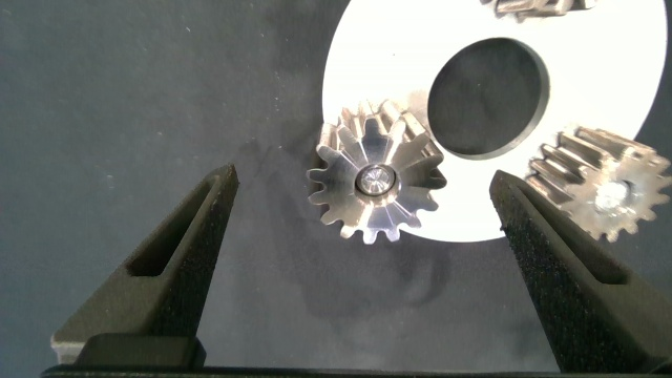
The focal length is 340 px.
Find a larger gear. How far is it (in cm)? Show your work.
Pixel: (375, 172)
Endpoints: (359, 229), (398, 111)
Apparent size = sqrt((398 - 359)^2 + (229 - 111)^2) = 124 px
Physical size: about 4.5 cm
Depth = focal length * physical size / apparent size = 340 * 4.5 / 124 = 12.3 cm
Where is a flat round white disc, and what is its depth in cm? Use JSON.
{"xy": [389, 72], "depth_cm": 14.1}
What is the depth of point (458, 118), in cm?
15.4
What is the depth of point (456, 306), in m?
0.202
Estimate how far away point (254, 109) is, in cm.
15.1
